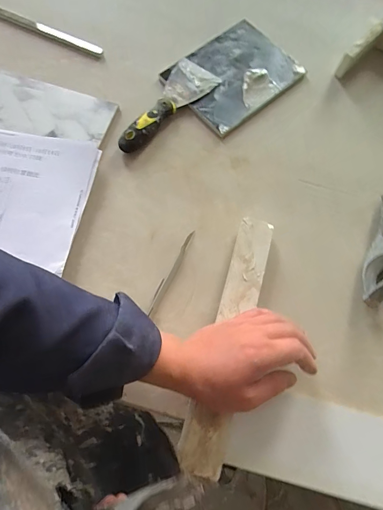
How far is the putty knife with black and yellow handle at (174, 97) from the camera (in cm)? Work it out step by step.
Edges: (118, 145), (208, 71)
Real size ≈ 17.7 cm
Size in pixels = sqrt((208 - 118)^2 + (145 - 71)^2) = 117 px
Focal length ≈ 330 px
Distance = focal length * real size / size in pixels = 330 * 17.7 / 117 = 49.9 cm
